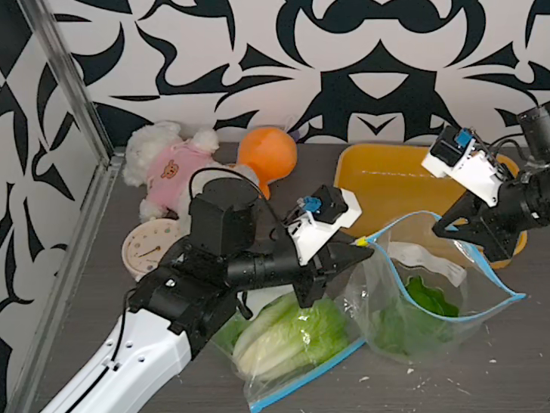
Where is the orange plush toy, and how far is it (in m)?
(270, 152), 1.122 m
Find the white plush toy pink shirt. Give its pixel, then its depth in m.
(163, 160), 1.086 m
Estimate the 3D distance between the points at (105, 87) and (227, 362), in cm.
62.2
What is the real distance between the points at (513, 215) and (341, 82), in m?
0.637
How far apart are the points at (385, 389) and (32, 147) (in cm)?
74.2
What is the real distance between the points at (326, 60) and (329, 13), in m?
0.100
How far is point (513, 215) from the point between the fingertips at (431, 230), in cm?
12.3
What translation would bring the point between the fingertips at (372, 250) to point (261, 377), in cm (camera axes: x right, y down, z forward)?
-15.5, 19.4, 12.8
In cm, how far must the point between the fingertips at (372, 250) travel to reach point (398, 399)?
30.6
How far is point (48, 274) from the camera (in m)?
1.071
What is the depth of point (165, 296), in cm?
53.9
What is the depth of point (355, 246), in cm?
67.5
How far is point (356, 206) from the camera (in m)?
0.612
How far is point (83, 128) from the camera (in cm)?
118.0
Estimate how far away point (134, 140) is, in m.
1.124
